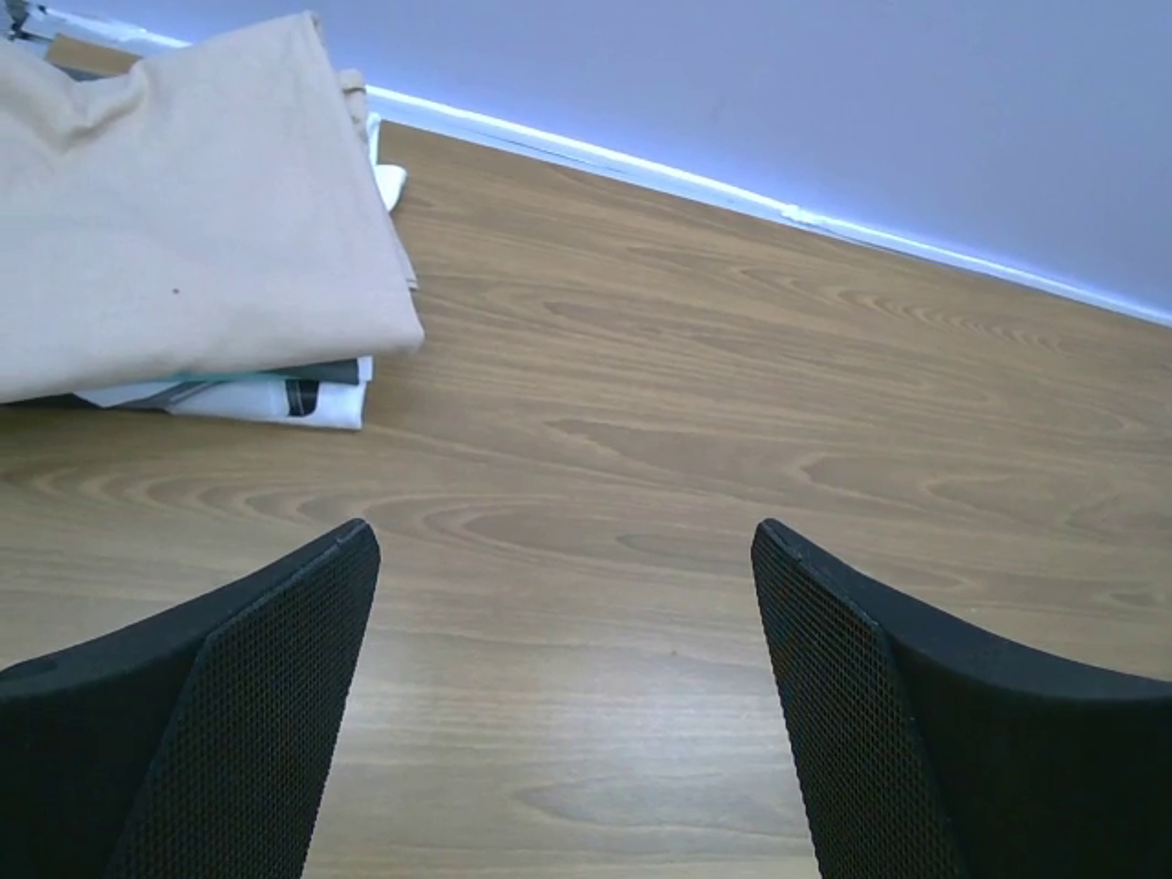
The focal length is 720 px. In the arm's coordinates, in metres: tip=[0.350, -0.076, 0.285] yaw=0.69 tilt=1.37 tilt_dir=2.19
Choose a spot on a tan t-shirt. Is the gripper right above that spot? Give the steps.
Tan t-shirt: pixel (176, 209)
Spot straight below the gripper: (424, 712)
Gap right in the picture ≈ -0.157 m
Gap up in the picture ≈ 0.223 m
Picture right, in the arm's axes = (cos(yaw), sin(yaw)) = (cos(0.69), sin(0.69)) = (0.771, 0.637)
Picture up, in the arm's axes = (-sin(yaw), cos(yaw)) = (-0.637, 0.771)
Move = gap right · picture right + gap up · picture up = -0.157 · (0.771, 0.637) + 0.223 · (-0.637, 0.771) = (-0.263, 0.072) m
Goal = tip + move = (0.350, -0.076) + (-0.263, 0.072) = (0.087, -0.004) m
Length of the move = √((-0.263)² + 0.072²) = 0.273 m
Lined up (within 0.02 m)? 0.273 ≥ 0.02, so no
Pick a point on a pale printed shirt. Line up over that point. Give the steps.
Pale printed shirt: pixel (275, 394)
Spot straight below the gripper: (424, 712)
Gap right in the picture ≈ -0.102 m
Gap up in the picture ≈ 0.158 m
Picture right, in the arm's axes = (cos(yaw), sin(yaw)) = (cos(0.69), sin(0.69)) = (0.771, 0.637)
Picture up, in the arm's axes = (-sin(yaw), cos(yaw)) = (-0.637, 0.771)
Move = gap right · picture right + gap up · picture up = -0.102 · (0.771, 0.637) + 0.158 · (-0.637, 0.771) = (-0.179, 0.057) m
Goal = tip + move = (0.350, -0.076) + (-0.179, 0.057) = (0.171, -0.019) m
Length of the move = √((-0.179)² + 0.057²) = 0.188 m
Lined up already (within 0.02 m)? 0.188 ≥ 0.02, so no
